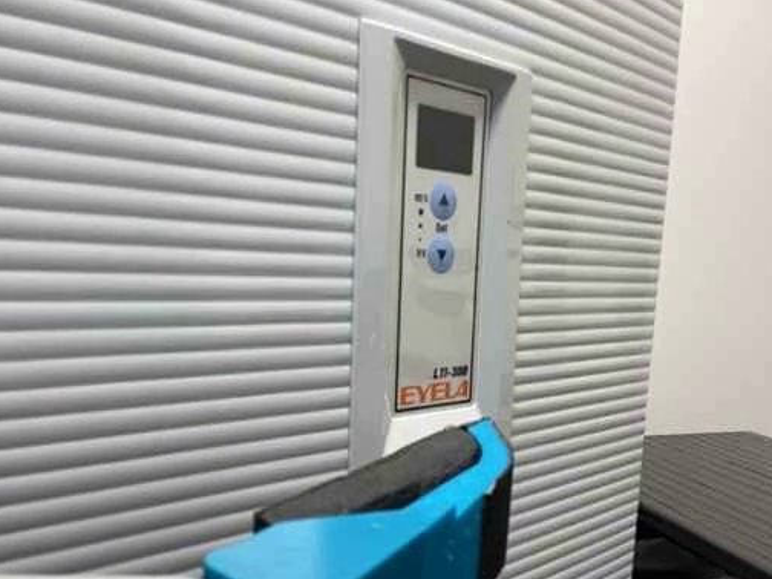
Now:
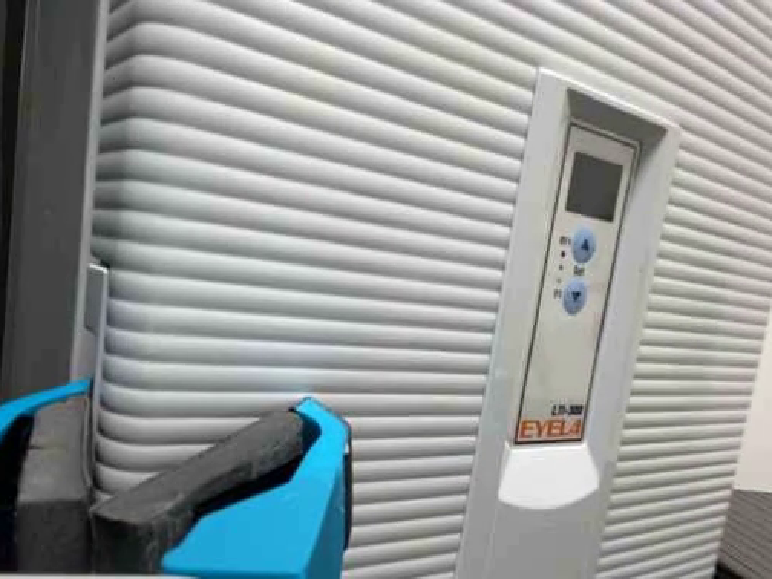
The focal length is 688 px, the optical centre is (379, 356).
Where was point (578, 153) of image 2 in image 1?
[421, 106]
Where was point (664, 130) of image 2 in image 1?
[513, 77]
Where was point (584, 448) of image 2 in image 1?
[474, 408]
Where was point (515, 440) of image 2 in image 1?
[395, 408]
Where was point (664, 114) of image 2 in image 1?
[511, 59]
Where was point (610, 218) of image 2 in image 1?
[468, 171]
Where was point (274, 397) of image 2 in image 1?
[104, 390]
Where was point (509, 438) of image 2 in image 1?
[388, 407]
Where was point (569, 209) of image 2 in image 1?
[419, 164]
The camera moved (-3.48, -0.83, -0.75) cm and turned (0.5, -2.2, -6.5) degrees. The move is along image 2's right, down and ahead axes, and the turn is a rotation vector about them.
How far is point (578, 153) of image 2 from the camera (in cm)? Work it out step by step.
Same point in image 1: (421, 106)
Lens distortion: small
Without the rotation = (421, 106) rotated by (-0.5, 2.2, 6.5) degrees = (475, 120)
Shift in x = 475 − 578 = -103 px
Pixels from centre = 475 − 379 = 96 px
Depth = (focal length × move right − pixels from centre × move ahead) ÷ shift = (688 × (-3.48) − 96 × (-0.75)) ÷ (-103) = (-2394.24 − (-72)) ÷ (-103) = -2322.24 ÷ (-103) = 22.5 cm
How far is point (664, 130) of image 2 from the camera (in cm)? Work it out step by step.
Same point in image 1: (513, 77)
Lens distortion: small
Without the rotation = (513, 77) rotated by (-0.5, 2.2, 6.5) degrees = (571, 100)
Shift in x = 571 − 664 = -93 px
Pixels from centre = 571 − 379 = 192 px
Depth = (focal length × move right − pixels from centre × move ahead) ÷ shift = (688 × (-3.48) − 192 × (-0.75)) ÷ (-93) = (-2394.24 − (-144)) ÷ (-93) = -2250.24 ÷ (-93) = 24.2 cm
